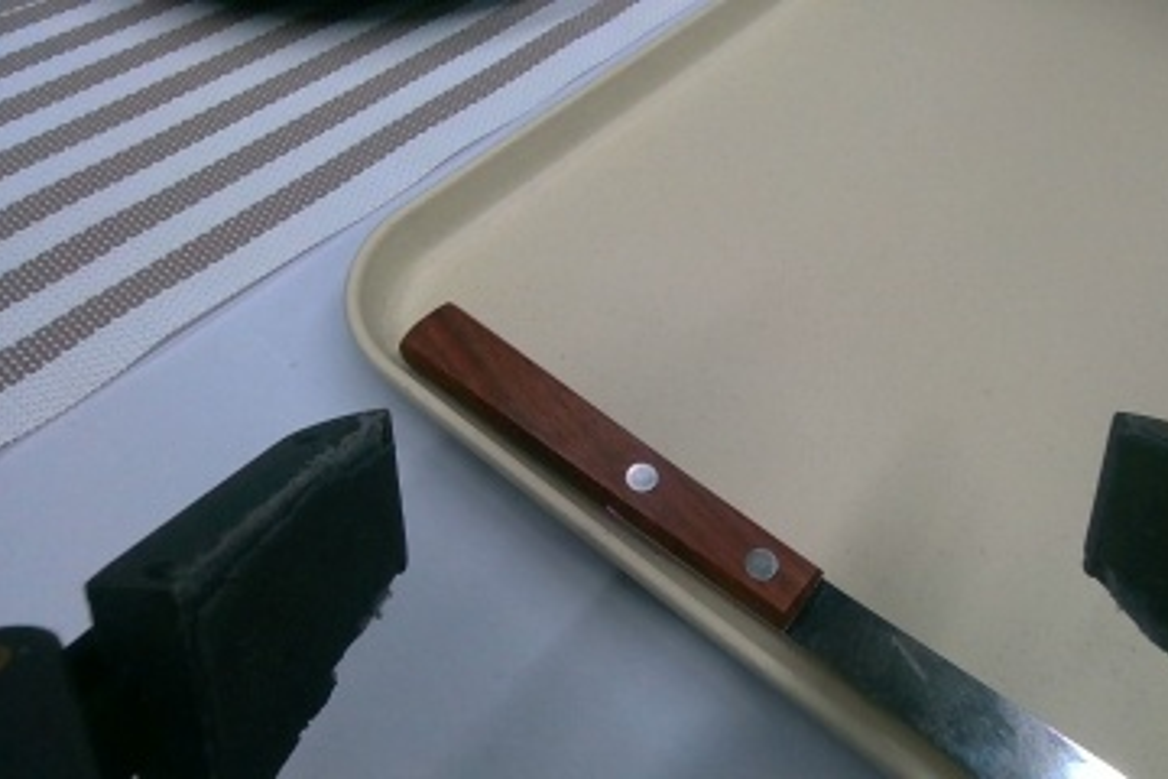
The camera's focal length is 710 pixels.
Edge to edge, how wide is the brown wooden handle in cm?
1.4
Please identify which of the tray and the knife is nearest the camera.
knife
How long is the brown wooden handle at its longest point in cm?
9.7
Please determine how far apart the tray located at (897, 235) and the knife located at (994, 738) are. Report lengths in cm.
12.4
